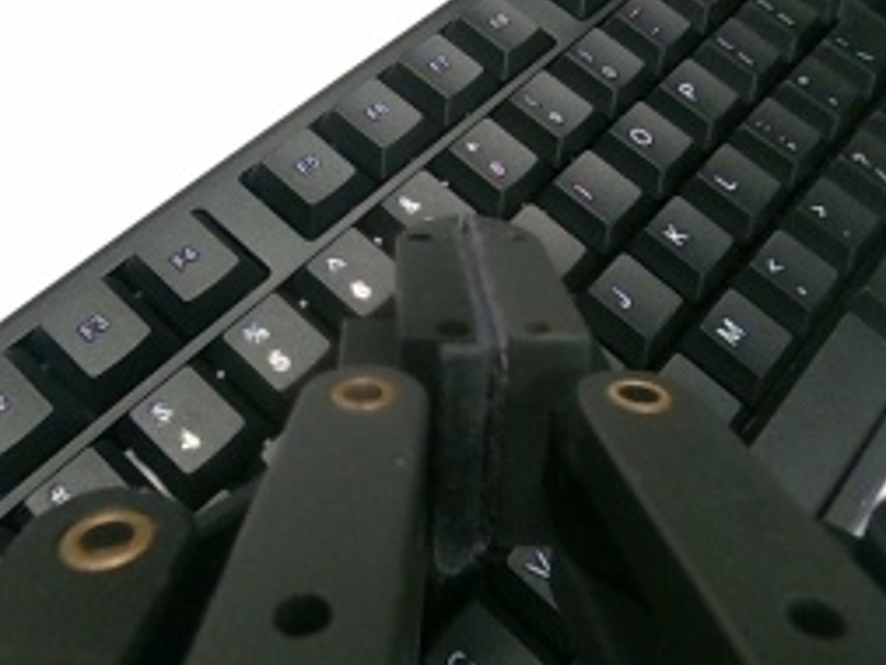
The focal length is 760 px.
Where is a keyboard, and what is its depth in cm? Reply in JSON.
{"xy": [775, 152], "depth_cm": 15.6}
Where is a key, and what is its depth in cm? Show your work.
Position in the image: (309, 187)
Edge pixels: (274, 150), (339, 214)
Span in pixels = √((339 - 274)² + (214 - 150)²) = 91 px
True span ≈ 1.7 cm
Depth = focal length × true span / span in pixels = 760 × 1.7 / 91 = 14.2 cm
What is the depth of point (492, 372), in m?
0.08
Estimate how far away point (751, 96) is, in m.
0.16
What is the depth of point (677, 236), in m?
0.14
